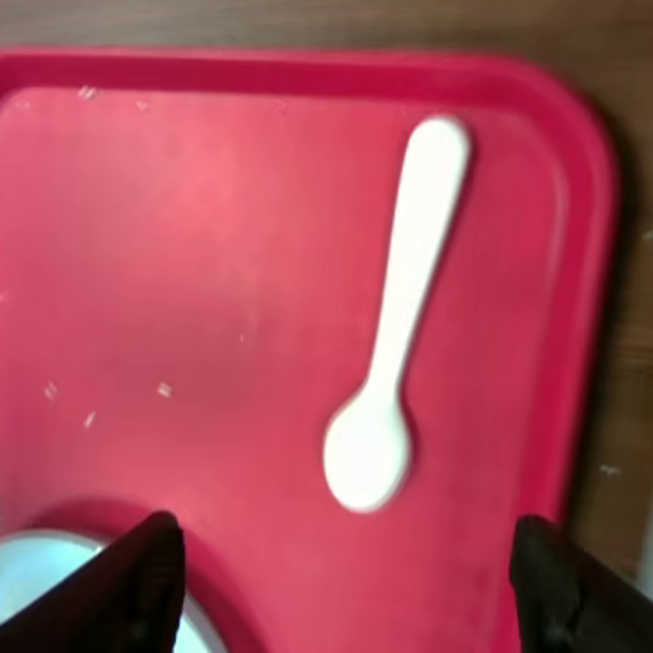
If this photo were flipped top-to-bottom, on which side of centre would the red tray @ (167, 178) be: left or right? left
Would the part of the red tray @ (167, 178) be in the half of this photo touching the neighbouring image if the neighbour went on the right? no
